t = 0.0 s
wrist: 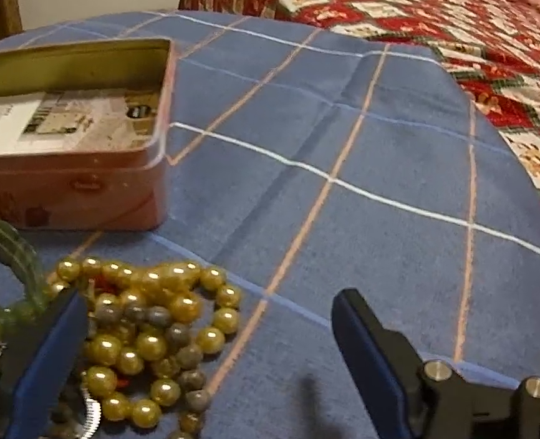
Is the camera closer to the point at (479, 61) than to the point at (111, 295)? No.
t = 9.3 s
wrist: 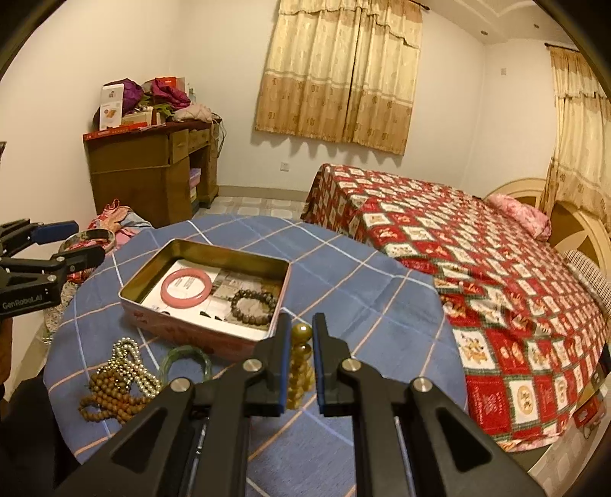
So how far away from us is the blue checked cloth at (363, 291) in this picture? 36.4 centimeters.
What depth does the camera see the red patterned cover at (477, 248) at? 60.4 centimeters.
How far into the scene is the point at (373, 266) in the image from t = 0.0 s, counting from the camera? 18.1 centimeters.
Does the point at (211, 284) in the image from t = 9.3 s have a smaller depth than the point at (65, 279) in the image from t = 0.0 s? No.
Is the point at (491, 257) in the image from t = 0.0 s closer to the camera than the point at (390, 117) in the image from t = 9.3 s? Yes.
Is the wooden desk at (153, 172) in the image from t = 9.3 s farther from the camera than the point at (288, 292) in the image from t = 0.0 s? Yes.
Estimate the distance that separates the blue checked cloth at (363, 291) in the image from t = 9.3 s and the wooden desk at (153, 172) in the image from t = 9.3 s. 116.7 centimeters.
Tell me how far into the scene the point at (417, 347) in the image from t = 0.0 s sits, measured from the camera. 14.9 centimeters.
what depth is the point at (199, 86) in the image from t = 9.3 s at 159.6 centimeters.
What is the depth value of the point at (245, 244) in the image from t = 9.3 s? 43.4 centimeters.
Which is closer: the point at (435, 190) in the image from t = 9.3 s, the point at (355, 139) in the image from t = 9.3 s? The point at (435, 190) in the image from t = 9.3 s.
